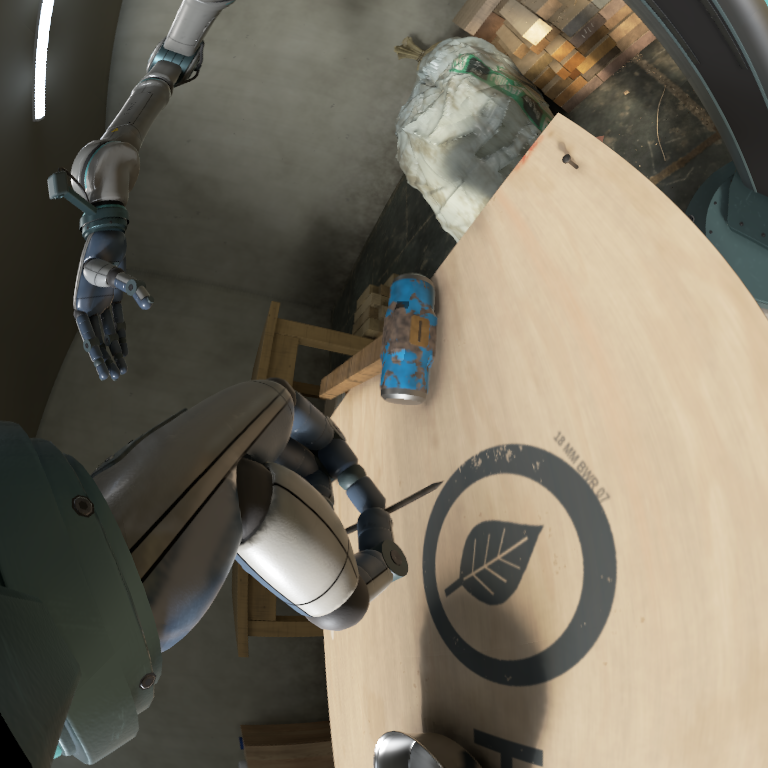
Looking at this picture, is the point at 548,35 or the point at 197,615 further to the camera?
the point at 548,35

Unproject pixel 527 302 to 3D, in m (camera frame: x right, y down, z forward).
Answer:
(0.096, -0.054, 0.215)

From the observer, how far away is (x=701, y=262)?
0.10 meters

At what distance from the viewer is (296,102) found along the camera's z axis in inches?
80.10

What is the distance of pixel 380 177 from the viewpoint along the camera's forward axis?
8.892 feet

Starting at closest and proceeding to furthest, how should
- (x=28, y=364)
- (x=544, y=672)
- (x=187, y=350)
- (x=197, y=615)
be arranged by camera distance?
(x=197, y=615) → (x=544, y=672) → (x=28, y=364) → (x=187, y=350)

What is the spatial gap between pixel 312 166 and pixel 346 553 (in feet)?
10.47

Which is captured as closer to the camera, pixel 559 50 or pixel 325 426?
pixel 325 426

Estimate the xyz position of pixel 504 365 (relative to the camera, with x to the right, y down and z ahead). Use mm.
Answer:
(82, -13, 228)

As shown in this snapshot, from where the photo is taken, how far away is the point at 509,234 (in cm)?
24.0

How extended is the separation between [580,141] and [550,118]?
1.19m

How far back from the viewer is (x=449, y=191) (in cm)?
126.9

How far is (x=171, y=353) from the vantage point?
9.742ft

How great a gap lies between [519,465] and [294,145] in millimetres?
3088

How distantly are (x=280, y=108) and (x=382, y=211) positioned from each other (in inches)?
53.53

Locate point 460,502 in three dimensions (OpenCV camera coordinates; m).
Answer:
(0.056, 0.087, 0.242)

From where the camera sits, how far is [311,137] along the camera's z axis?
2.32 m

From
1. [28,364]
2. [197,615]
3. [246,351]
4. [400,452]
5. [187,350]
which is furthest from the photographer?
[246,351]

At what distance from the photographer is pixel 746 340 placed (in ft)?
0.28

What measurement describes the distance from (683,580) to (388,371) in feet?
0.85

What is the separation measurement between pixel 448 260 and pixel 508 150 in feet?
3.49

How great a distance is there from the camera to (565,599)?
14.1 centimetres

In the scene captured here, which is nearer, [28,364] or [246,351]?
[28,364]
